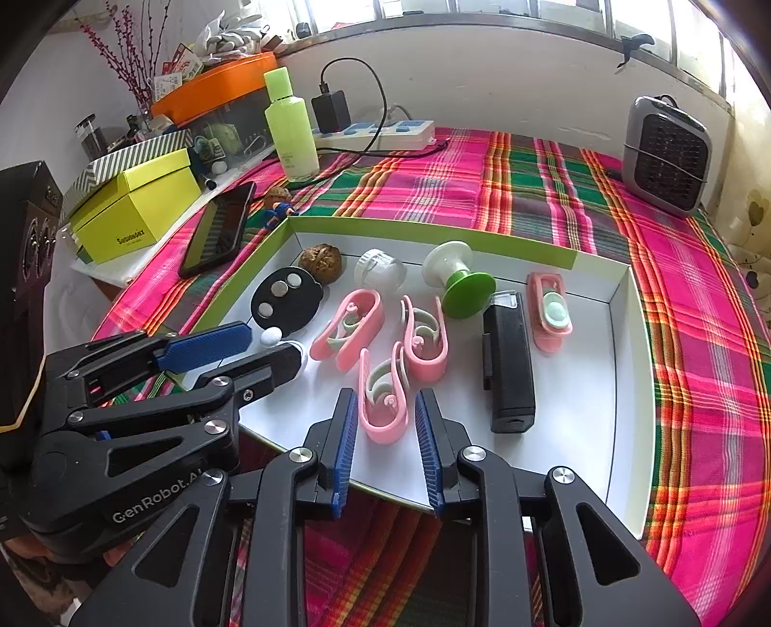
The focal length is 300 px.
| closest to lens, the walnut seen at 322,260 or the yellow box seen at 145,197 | walnut |
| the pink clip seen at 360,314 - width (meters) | 0.024 |
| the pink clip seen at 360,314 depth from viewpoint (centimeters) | 16.9 |
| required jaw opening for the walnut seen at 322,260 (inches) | 1.1 |
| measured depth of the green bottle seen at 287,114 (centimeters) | 26.9 |
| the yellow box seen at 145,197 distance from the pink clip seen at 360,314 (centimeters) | 40.7 |
